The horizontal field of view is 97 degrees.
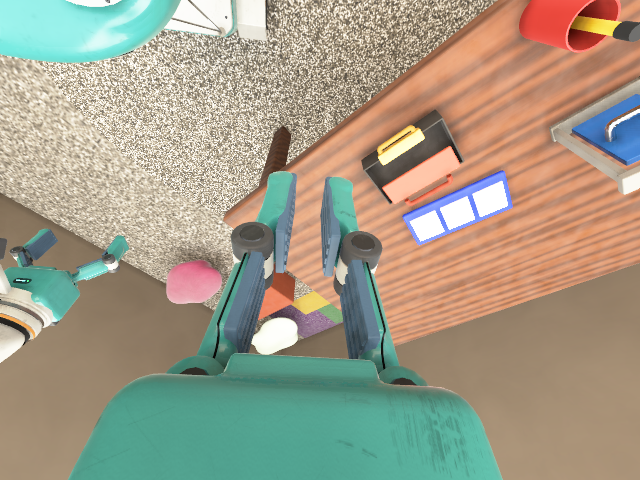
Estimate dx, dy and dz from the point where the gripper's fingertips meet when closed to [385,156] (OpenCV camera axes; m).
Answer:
(0.147, -0.167, 0.482)

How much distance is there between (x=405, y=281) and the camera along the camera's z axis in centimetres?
105.3

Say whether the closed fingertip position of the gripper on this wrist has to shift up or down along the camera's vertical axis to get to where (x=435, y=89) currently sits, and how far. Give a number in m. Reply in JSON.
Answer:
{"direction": "up", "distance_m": 0.313}

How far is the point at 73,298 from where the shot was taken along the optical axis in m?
0.382

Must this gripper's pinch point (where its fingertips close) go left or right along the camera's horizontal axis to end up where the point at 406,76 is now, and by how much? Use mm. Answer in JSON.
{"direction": "right", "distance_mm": 191}

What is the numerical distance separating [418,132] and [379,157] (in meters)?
0.091

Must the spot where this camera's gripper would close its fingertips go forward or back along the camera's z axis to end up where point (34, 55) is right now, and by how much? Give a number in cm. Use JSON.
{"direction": "forward", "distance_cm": 29.9}

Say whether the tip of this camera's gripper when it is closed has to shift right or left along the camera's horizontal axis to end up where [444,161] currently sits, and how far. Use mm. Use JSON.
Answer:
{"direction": "right", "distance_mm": 293}

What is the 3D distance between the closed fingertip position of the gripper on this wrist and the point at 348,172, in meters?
0.644

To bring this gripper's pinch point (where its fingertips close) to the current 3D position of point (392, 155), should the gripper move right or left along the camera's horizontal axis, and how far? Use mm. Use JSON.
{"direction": "right", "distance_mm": 161}

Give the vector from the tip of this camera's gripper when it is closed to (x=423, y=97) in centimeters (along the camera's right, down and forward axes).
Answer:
(23.3, -30.1, 49.4)

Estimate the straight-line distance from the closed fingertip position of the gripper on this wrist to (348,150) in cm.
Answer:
61.8

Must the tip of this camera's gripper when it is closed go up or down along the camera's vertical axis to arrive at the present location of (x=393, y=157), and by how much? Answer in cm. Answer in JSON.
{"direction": "up", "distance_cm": 16.4}

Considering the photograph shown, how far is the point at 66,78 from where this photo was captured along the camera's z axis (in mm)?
1290

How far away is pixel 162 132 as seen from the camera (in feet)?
4.772

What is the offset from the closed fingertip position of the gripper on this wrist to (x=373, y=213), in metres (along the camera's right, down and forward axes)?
(0.163, -0.065, 0.708)

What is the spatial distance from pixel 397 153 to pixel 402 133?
43 mm

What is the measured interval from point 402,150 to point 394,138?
0.109 ft

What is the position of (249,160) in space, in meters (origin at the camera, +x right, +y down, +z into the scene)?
(-0.384, -0.433, 1.557)

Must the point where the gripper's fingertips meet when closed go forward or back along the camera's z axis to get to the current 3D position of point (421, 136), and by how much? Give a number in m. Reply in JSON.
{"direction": "forward", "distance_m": 0.450}
